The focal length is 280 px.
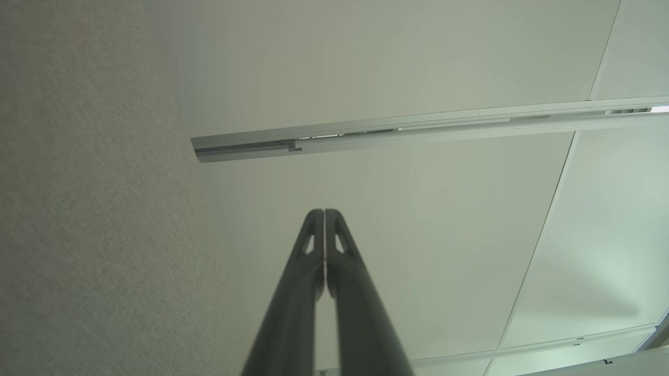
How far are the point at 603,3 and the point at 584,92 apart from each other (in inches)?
8.01

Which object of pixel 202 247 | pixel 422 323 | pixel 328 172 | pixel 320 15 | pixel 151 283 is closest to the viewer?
pixel 151 283

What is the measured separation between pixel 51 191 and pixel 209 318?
0.26 meters

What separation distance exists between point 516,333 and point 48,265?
1521 mm

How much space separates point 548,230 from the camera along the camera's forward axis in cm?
90.7

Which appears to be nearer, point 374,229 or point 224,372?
point 224,372

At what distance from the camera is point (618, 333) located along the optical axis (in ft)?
4.09

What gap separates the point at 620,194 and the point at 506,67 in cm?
63.0

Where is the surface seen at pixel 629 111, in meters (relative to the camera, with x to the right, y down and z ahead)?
(0.828, -0.215, 0.749)

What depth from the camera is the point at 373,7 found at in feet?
1.91

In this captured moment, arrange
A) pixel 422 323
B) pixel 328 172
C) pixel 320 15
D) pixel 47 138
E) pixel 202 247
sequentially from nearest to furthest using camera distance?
pixel 47 138
pixel 202 247
pixel 320 15
pixel 328 172
pixel 422 323

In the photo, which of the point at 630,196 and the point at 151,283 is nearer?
the point at 151,283

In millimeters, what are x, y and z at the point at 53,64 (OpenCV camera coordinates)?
(-180, -79, 167)

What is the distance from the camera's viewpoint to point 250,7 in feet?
1.84

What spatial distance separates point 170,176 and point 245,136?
0.41 meters

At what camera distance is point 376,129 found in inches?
28.15

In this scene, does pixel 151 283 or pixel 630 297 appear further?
pixel 630 297

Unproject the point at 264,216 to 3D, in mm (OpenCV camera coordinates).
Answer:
(-203, 83, 808)

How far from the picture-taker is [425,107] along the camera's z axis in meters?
0.69

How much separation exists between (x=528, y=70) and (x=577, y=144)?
11.33 inches

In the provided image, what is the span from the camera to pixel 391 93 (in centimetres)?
67.2

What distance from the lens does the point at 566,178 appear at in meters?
0.82

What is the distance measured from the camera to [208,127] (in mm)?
667
